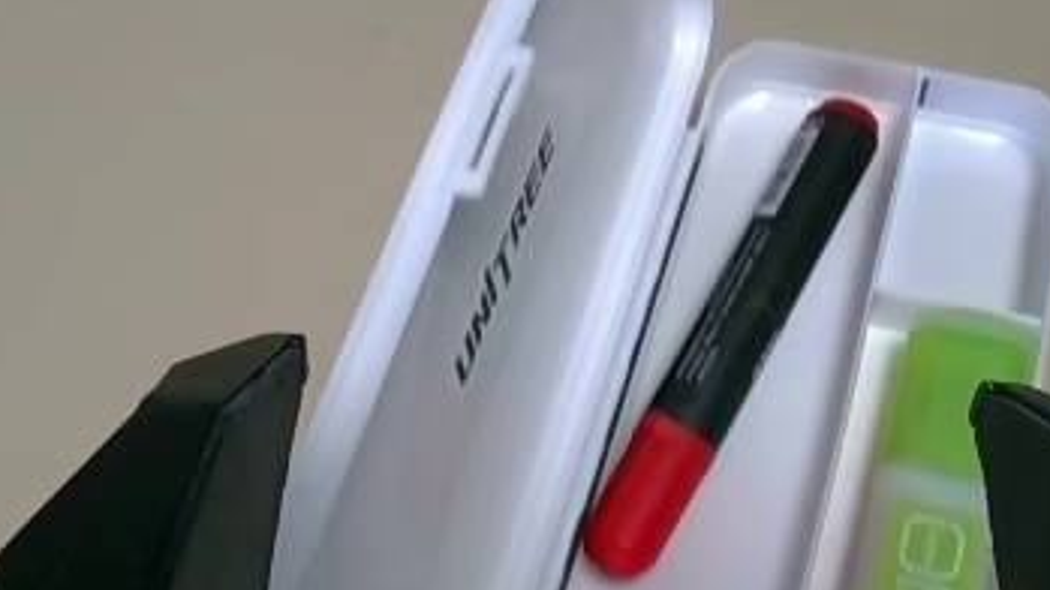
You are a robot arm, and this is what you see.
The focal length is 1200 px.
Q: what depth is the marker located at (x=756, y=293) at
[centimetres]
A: The marker located at (x=756, y=293) lies at roughly 26.0 centimetres from the camera.
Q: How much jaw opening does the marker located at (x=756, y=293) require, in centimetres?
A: The width across the marker located at (x=756, y=293) works out to 1.7 centimetres.
